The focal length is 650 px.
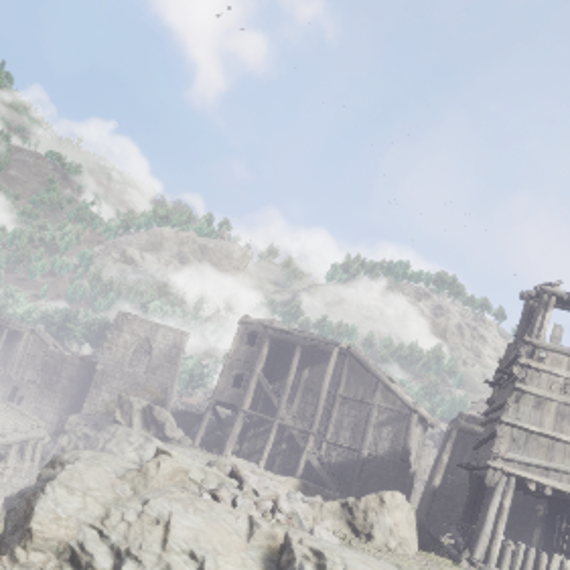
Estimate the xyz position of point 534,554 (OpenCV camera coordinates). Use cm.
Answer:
(658, 726, 1727)

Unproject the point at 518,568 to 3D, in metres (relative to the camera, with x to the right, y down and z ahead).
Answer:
(6.14, 7.62, 17.20)

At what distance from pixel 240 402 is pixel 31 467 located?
41.4 feet

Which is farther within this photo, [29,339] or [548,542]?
[29,339]

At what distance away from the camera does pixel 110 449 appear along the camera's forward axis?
3527cm

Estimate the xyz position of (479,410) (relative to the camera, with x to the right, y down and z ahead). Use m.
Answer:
(8.74, 5.87, 29.62)

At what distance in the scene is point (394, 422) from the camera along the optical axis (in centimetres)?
3809

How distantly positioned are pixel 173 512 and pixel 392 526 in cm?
653

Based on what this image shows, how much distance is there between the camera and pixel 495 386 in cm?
2188

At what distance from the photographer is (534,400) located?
734 inches

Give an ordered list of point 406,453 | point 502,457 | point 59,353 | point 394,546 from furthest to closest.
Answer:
point 59,353 → point 406,453 → point 502,457 → point 394,546

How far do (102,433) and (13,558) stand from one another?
83.5 ft

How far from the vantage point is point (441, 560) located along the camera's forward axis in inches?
656

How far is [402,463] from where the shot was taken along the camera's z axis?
36.9 m

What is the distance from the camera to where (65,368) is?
171 feet

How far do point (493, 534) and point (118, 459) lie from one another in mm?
10264

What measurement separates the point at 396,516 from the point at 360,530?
3.49 feet

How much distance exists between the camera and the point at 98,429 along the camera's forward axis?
37.2 m

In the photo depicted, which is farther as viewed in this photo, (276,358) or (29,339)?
(29,339)

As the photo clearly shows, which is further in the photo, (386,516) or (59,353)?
(59,353)

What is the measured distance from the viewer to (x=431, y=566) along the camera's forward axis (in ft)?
50.6

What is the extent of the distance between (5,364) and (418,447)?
179 feet

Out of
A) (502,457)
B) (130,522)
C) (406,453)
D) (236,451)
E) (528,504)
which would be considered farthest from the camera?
(236,451)
